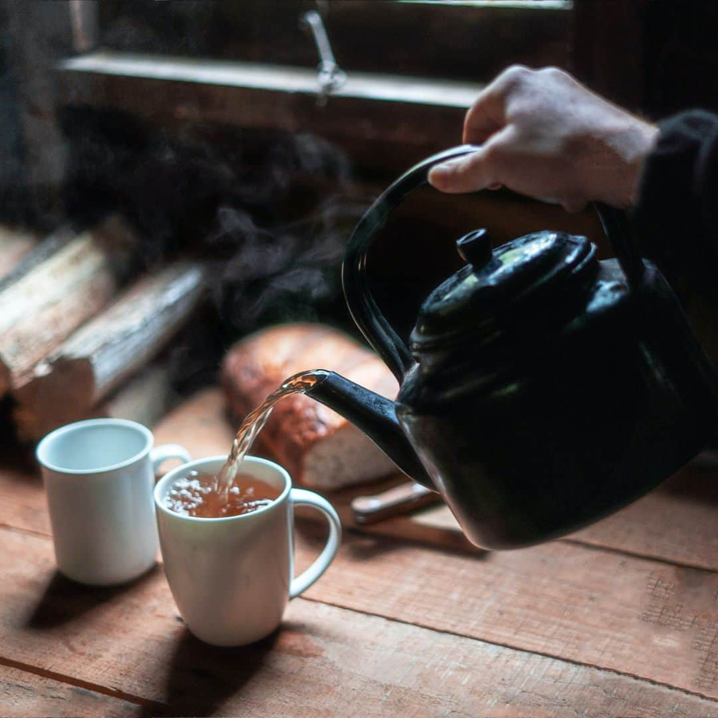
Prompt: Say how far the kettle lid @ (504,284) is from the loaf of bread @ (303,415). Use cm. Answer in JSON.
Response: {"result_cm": 39}

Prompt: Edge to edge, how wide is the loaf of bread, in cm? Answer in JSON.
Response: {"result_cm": 13}

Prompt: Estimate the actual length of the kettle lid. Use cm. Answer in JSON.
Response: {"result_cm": 12}

